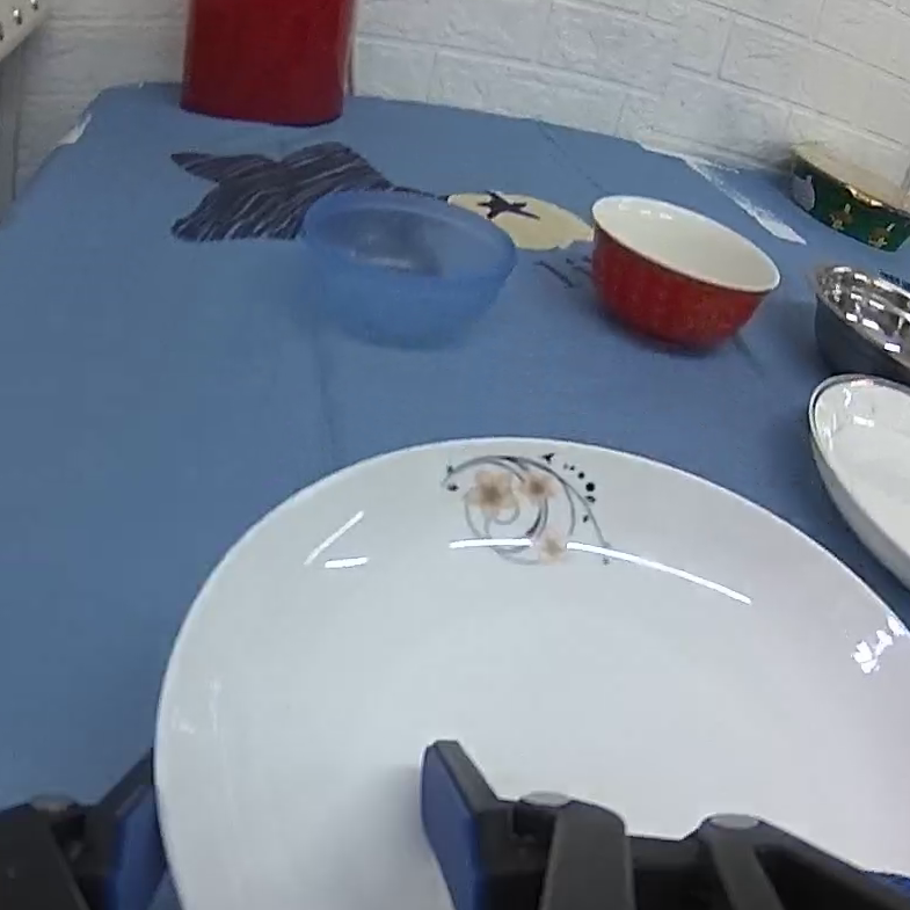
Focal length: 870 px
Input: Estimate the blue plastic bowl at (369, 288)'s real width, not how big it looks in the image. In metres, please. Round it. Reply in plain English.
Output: It measures about 0.09 m.
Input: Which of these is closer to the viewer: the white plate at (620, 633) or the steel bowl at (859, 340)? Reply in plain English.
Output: The white plate is nearer.
